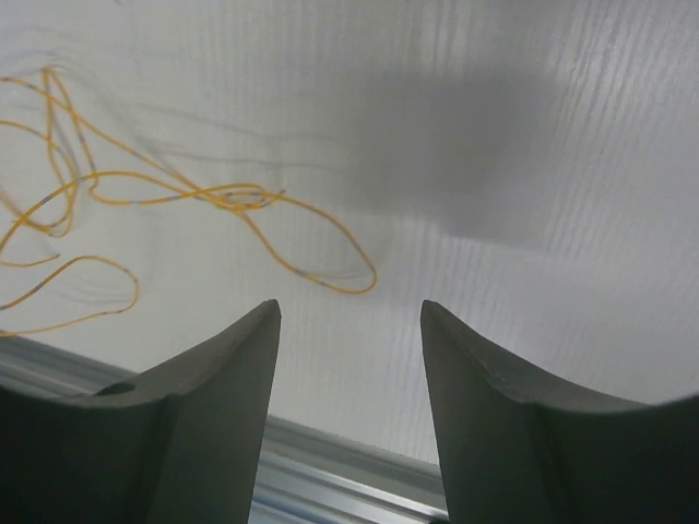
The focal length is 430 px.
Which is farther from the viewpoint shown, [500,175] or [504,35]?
[500,175]

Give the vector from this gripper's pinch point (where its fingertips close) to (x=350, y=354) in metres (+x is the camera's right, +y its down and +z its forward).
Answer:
(0.001, 0.028, 0.078)

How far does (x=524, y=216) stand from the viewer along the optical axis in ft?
0.54

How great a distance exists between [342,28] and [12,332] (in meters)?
0.33

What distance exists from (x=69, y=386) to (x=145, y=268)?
0.561 feet

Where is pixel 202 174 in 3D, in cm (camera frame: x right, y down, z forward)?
(-7.0, -4.4, 19.9)

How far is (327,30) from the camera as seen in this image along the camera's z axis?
154 millimetres

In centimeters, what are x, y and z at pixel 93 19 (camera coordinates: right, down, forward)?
(-10.9, -10.5, 17.8)

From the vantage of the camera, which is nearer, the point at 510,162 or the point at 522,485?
the point at 522,485

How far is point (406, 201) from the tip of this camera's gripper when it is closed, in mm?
58

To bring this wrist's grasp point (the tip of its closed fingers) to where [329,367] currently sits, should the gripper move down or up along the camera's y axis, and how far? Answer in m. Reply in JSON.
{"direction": "down", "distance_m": 0.038}

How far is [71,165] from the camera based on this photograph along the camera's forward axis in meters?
0.22

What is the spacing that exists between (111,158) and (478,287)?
0.616ft

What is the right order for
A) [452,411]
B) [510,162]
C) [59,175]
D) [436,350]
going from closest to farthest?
[452,411]
[436,350]
[510,162]
[59,175]

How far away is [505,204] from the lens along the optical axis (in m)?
0.17

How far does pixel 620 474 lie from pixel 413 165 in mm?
137

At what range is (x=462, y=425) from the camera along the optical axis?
0.10 m

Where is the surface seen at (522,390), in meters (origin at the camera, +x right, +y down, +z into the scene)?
(0.031, 0.022, 0.076)

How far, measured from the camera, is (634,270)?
16.2 centimetres

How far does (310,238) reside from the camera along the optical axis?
199 mm

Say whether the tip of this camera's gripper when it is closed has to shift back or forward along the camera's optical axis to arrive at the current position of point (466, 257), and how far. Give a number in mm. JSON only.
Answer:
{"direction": "forward", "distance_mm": 31}

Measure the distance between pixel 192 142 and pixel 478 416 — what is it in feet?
0.56

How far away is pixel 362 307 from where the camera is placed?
210 millimetres

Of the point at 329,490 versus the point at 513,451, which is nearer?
the point at 513,451

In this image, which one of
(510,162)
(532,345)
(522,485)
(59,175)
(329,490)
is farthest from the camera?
(329,490)

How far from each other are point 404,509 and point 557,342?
169 millimetres

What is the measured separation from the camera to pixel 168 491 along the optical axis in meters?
0.07
